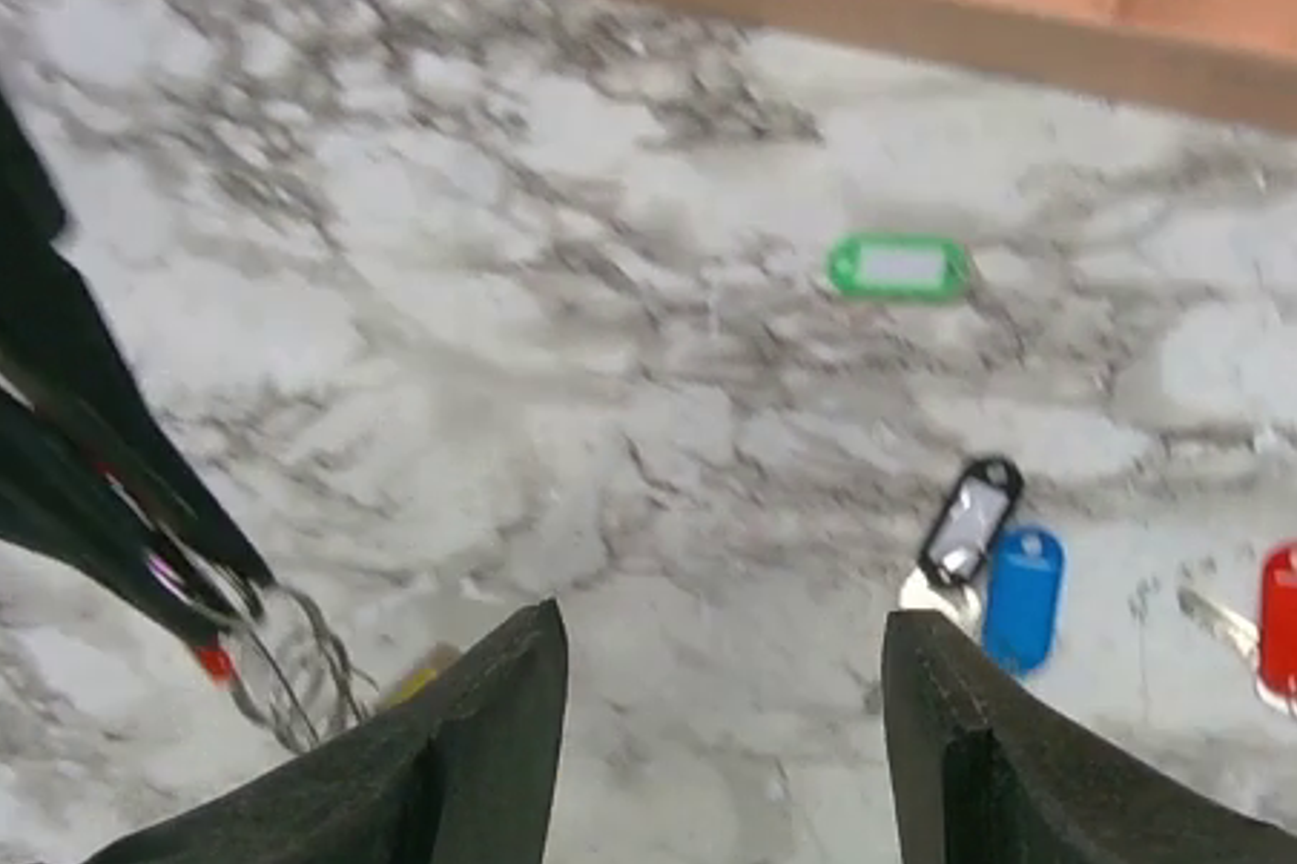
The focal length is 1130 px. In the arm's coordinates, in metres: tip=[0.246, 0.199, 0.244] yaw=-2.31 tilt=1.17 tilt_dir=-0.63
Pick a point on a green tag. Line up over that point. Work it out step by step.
Green tag: at (868, 268)
Where the gripper would land: (918, 736)
Offset right in the picture ~ -0.010 m
Offset up in the picture ~ 0.163 m
Picture right, in the arm's axes = (cos(yaw), sin(yaw)) = (cos(-2.31), sin(-2.31)) = (-0.674, -0.739)
Picture up, in the arm's axes = (-sin(yaw), cos(yaw)) = (0.739, -0.674)
Move = offset right * picture right + offset up * picture up = -0.010 * (-0.674, -0.739) + 0.163 * (0.739, -0.674) = (0.127, -0.102) m
New position = tip + move = (0.246, 0.199) + (0.127, -0.102) = (0.373, 0.097) m
Distance to move = sqrt(0.127**2 + (-0.102)**2) = 0.163 m
Lined up before moving (within 0.02 m)? 0.163 >= 0.02, so no
